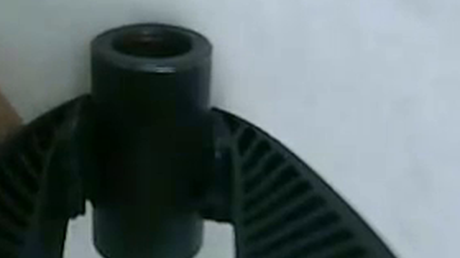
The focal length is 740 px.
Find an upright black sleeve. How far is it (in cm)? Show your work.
Pixel: (150, 119)
Endpoints: (98, 147), (215, 146)
Size in the image = sqrt((215 - 98)^2 + (147 - 146)^2) = 117 px
Physical size: about 1.8 cm
Depth = focal length * physical size / size in the image = 740 * 1.8 / 117 = 11.4 cm
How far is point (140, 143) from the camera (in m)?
0.108
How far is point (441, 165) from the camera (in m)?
0.122
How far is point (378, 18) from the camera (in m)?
0.112
